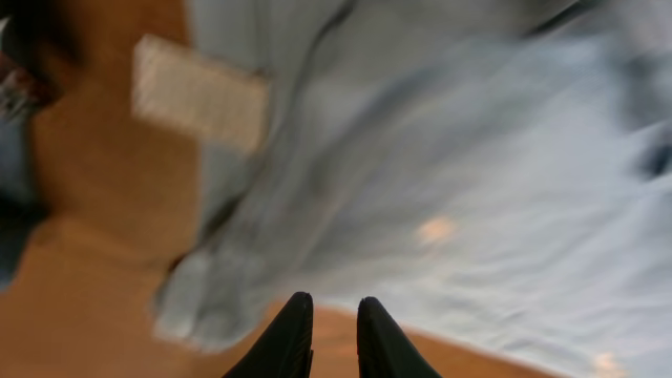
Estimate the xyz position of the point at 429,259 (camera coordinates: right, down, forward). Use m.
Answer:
(0.041, 0.031, 0.150)

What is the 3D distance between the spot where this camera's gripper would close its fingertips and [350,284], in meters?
0.064

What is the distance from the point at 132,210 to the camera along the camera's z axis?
14.7cm

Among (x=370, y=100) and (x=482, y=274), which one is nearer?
(x=370, y=100)

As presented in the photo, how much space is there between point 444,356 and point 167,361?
0.502 feet

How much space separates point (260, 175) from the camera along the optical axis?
13.6cm

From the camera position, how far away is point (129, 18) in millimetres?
112

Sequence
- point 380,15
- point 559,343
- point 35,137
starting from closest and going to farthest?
point 380,15 < point 35,137 < point 559,343

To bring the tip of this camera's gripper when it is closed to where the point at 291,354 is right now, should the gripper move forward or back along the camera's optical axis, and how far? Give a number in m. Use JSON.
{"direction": "back", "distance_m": 0.029}

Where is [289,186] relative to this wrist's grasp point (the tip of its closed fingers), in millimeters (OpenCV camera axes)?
(-18, -35, 42)

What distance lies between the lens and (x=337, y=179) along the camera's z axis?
0.135 m

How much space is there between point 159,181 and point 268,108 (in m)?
0.057

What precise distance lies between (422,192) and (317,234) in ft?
0.156

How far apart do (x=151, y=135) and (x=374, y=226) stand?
0.312 ft

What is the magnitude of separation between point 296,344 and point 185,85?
0.319ft

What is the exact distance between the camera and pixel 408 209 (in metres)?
0.139

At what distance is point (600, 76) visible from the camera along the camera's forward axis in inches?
4.42

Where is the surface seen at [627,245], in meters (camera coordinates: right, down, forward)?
(0.121, 0.023, 0.141)

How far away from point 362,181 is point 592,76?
8.5 centimetres

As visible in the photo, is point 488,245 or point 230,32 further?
point 488,245

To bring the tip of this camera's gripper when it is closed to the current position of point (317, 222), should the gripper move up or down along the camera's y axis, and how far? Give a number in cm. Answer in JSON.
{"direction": "up", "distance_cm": 2.0}

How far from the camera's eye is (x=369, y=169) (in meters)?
0.132

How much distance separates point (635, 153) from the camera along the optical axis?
123 mm

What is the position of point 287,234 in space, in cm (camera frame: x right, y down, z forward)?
(-2.2, 1.9, 14.8)

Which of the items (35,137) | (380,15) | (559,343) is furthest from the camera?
(559,343)

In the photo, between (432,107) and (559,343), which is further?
(559,343)

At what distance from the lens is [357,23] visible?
0.109 meters
